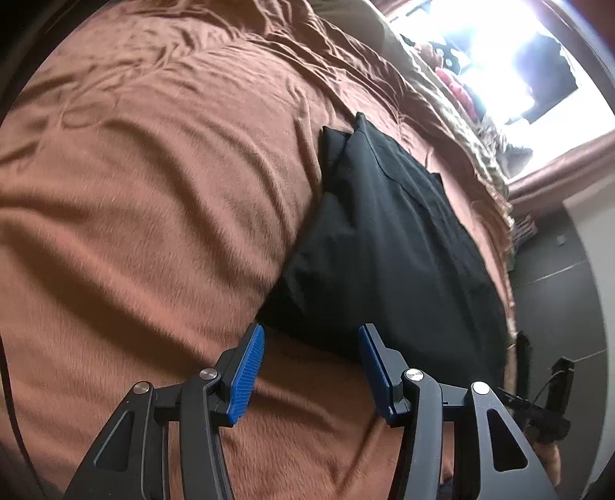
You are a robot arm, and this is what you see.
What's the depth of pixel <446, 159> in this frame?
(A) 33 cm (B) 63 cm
B

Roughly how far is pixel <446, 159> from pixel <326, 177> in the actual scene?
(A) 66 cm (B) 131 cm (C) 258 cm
A

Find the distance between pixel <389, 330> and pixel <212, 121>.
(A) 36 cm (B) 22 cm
B

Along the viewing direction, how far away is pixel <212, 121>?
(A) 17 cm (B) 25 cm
A

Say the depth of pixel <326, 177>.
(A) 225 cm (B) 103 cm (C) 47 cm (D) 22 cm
D

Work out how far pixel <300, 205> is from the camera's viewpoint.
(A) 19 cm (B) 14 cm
A

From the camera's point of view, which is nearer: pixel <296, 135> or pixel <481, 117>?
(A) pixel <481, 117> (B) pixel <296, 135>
B

